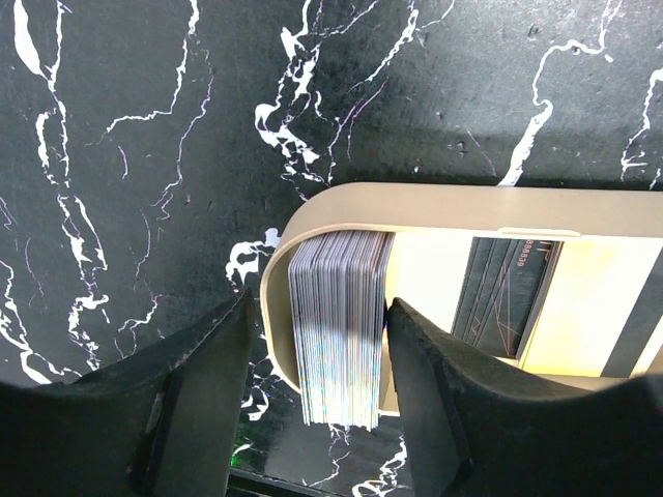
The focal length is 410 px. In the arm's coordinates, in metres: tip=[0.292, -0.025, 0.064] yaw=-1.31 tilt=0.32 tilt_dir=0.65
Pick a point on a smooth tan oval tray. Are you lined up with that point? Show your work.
Smooth tan oval tray: at (487, 211)
Where the gripper would land: (319, 302)
Offset right in the picture ≈ 0.056 m
Offset up in the picture ≈ 0.033 m
Picture right, in the arm's axes = (cos(yaw), sin(yaw)) = (cos(-1.31), sin(-1.31)) = (0.258, -0.966)
Picture up, in the arm's axes = (-sin(yaw), cos(yaw)) = (0.966, 0.258)
Move = offset right · picture right + offset up · picture up = 0.056 · (0.258, -0.966) + 0.033 · (0.966, 0.258) = (0.046, -0.046) m
New position = tip + move = (0.292, -0.025) + (0.046, -0.046) = (0.338, -0.071) m
Length of the move = √(0.046² + (-0.046)²) = 0.065 m
Lined up (within 0.02 m)? 0.065 ≥ 0.02, so no
